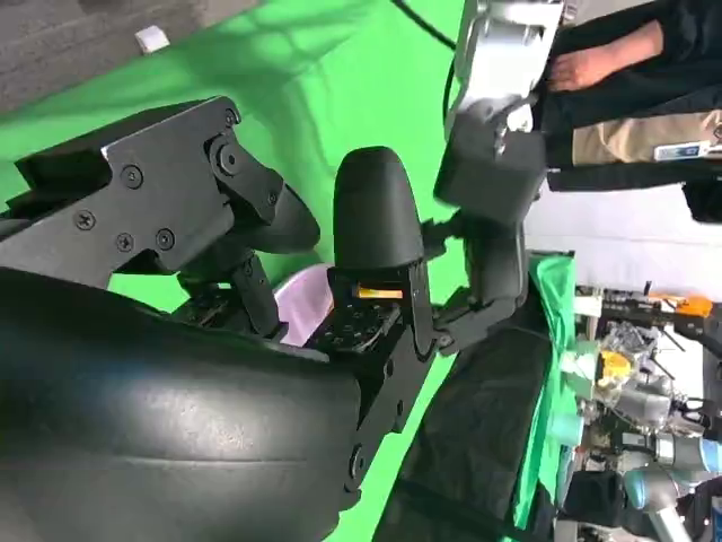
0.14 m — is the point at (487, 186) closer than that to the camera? No
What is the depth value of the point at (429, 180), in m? It's 0.65 m away.
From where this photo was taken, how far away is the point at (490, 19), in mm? About 237 mm.
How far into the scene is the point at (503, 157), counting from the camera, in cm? The point at (503, 157) sits about 24 cm away.
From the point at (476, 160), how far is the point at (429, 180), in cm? It comes to 42 cm.
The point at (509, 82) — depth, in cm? I'd estimate 25 cm.
